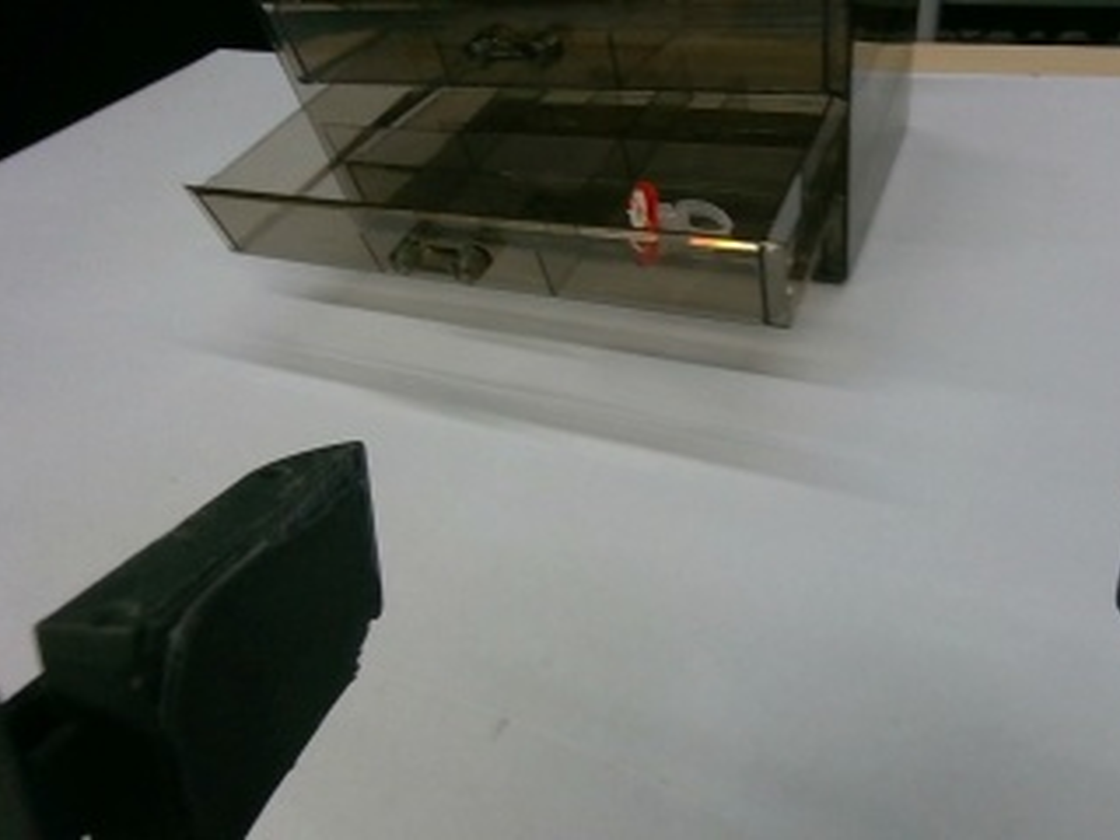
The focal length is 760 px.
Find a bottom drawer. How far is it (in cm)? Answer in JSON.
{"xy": [470, 190], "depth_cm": 31.2}
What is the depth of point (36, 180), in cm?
46.7
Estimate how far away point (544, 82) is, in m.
0.272
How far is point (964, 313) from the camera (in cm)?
26.9
